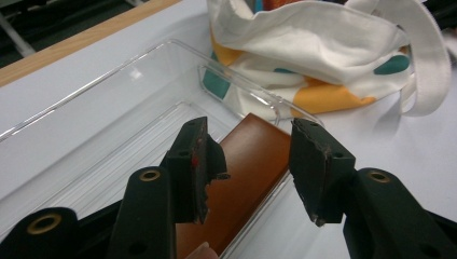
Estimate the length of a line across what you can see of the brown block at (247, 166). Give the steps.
Physical span: about 8.8 cm
Opposite edges: (206, 241), (271, 125)
Span in the image = sqrt((271 - 206)^2 + (241 - 125)^2) = 133 px
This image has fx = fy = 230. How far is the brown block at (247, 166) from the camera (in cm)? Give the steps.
Depth = focal length * physical span / span in the image = 230 * 8.8 / 133 = 15.2 cm
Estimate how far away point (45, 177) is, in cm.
21.4
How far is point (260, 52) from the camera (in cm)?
21.2
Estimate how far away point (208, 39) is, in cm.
34.2
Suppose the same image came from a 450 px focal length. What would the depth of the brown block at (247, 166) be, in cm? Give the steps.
Depth = focal length * physical span / span in the image = 450 * 8.8 / 133 = 29.8 cm
